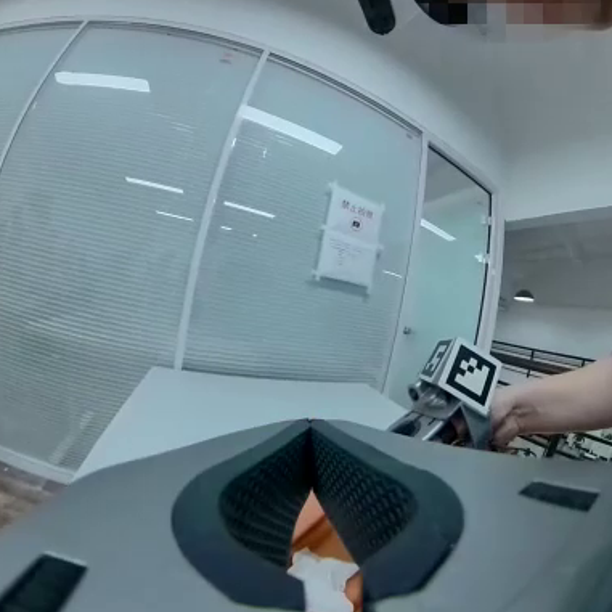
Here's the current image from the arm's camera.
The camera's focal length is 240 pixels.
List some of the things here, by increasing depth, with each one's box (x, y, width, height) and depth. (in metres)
white paper sign: [316, 230, 61, 58], 1.182 m
white paper sign: [326, 183, 58, 63], 1.183 m

